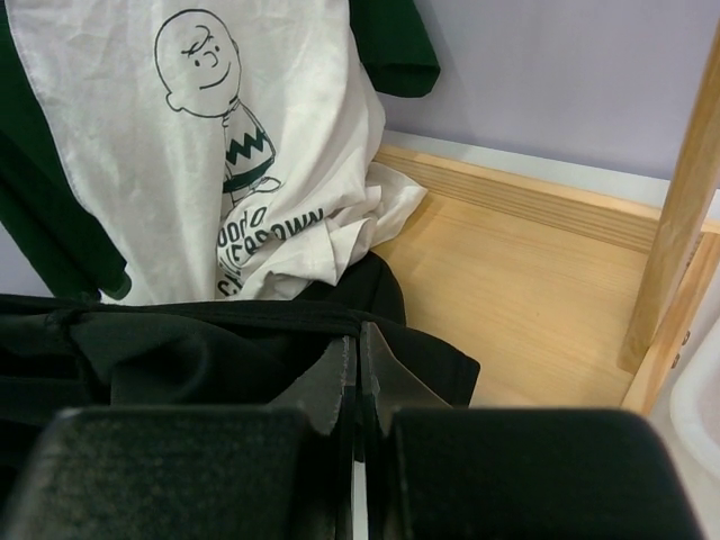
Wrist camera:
In terms of distance from the camera, does the surface at (691, 145) exceed the surface at (335, 82)?
Answer:
No
If I'm looking through this camera, how far away is the surface at (387, 66), in cm?
Answer:
52.5
distance from the surface at (530, 217) to the surface at (387, 66), in cm?
Answer:
24.6
what is distance of the surface at (530, 217) to the camera
(in cm)
Answer:
47.5
